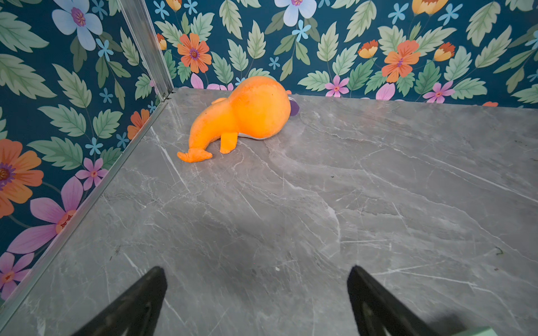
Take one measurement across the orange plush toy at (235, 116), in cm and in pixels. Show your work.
Real span: about 18.8 cm
Edges: (190, 134), (288, 96)
Apparent span = sqrt((288 - 190)^2 + (134 - 96)^2) = 105 px
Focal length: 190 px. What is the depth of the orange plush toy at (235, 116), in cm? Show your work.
Distance = focal length * real span / apparent span = 190 * 18.8 / 105 = 34.0 cm
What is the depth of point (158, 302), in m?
0.081
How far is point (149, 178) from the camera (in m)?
0.332
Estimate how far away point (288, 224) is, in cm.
27.4
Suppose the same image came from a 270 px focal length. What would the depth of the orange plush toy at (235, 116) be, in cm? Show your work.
Distance = focal length * real span / apparent span = 270 * 18.8 / 105 = 48.3 cm
